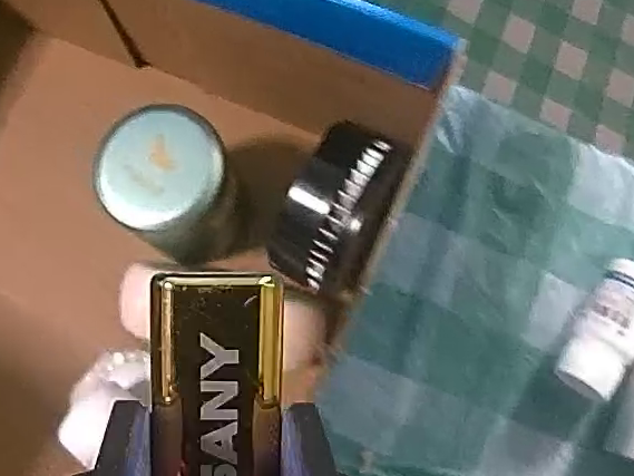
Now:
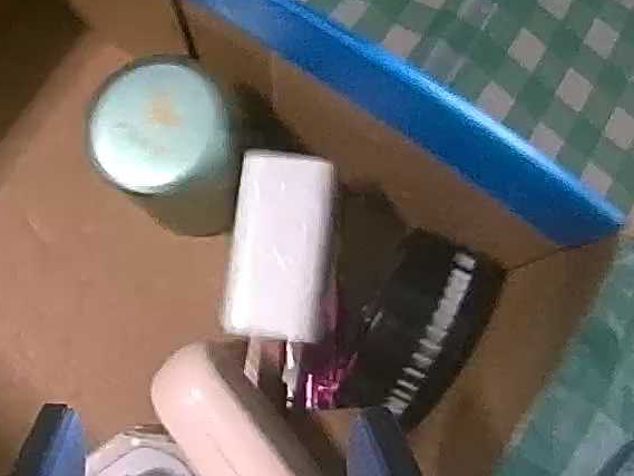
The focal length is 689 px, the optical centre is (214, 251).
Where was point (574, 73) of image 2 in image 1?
[515, 17]
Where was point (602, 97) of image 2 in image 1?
[546, 34]
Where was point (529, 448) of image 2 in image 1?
[479, 312]
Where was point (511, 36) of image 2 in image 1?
out of view
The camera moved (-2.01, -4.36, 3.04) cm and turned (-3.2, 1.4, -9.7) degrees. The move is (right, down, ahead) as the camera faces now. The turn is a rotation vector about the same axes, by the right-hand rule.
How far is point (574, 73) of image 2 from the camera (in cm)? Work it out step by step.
In image 1: (515, 17)
Lens distortion: too large to triangulate
Estimated depth ~ 56.5 cm
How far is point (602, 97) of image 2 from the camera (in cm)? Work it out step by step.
In image 1: (546, 34)
Lens distortion: too large to triangulate
Estimated depth ~ 56.1 cm
